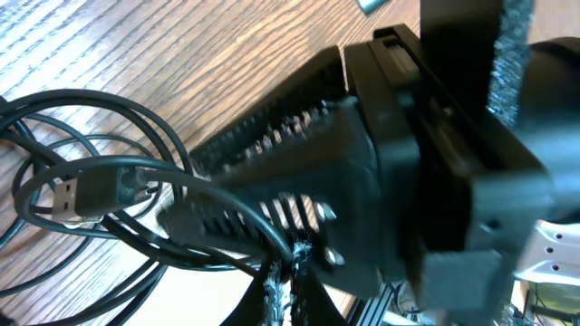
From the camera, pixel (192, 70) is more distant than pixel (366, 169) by 18 centimeters.
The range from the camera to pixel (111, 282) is 22 centimeters.
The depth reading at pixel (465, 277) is 7 centimeters.
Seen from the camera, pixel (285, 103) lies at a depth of 12 centimeters.
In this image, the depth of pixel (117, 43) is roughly 21 centimeters.
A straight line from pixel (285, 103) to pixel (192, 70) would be 17 centimeters long.
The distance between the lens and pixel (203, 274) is 27 centimeters.
